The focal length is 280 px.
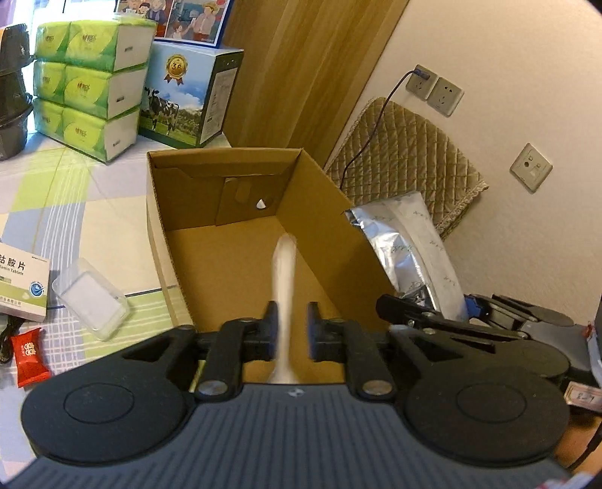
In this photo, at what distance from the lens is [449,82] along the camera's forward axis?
577 millimetres

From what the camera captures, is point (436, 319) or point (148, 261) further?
point (148, 261)

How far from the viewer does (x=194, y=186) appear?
328 millimetres

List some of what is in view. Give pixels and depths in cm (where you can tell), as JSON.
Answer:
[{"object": "tablet box", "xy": [22, 282]}, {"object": "empty cardboard box", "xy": [240, 263], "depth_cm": 37.6}]

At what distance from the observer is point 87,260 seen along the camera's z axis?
0.285 metres

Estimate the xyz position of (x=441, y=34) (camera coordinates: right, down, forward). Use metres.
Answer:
(0.406, -0.574, 0.546)

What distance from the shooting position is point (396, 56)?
0.682 m

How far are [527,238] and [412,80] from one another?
528mm

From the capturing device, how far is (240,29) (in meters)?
0.489

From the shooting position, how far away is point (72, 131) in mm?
363

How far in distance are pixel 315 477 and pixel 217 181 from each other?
343mm

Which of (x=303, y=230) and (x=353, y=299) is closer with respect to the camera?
(x=353, y=299)

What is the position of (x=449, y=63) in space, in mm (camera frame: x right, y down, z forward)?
(414, -476, 562)

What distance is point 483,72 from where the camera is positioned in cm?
49.5

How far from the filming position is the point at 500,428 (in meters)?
0.037

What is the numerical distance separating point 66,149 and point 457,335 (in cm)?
63.3

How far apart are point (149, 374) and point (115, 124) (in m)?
0.469

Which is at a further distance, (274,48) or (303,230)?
(274,48)
